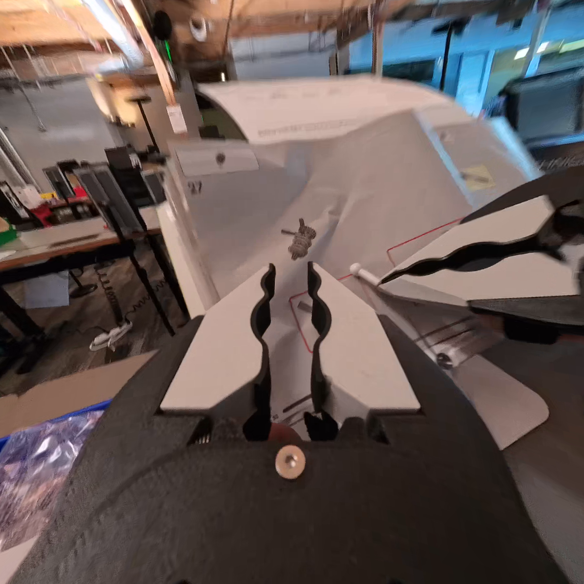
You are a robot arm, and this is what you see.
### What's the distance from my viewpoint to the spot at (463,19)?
2.896m.

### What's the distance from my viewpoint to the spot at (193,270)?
0.180m.

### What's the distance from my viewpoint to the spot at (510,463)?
0.263m.

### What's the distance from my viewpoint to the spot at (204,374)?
0.071m.

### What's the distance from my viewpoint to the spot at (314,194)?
0.202m.

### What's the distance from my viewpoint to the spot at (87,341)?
1.845m.

